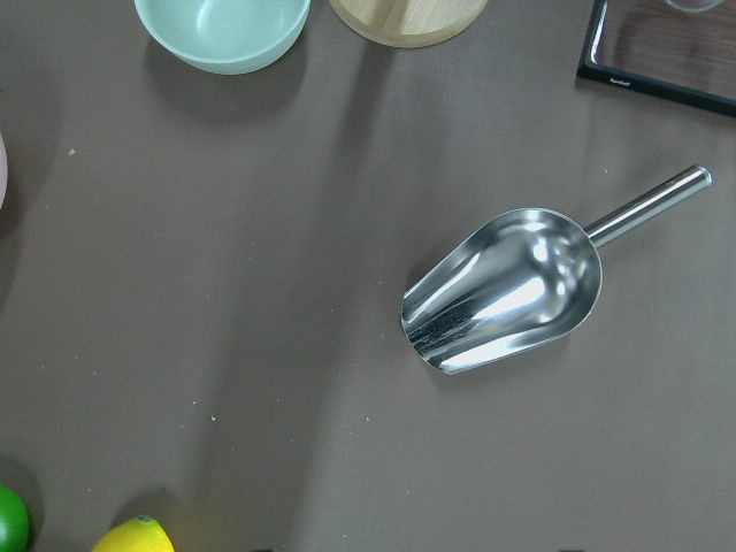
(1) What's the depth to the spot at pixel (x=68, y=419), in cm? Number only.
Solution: 40.8
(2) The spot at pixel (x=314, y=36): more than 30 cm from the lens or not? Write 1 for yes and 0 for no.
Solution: 1
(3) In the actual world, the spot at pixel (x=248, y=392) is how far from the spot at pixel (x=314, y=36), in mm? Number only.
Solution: 298
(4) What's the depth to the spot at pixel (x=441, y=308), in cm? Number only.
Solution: 40.0
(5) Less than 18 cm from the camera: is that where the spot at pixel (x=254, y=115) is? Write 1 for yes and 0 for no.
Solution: 0
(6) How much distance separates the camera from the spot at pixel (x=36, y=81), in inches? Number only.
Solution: 17.5
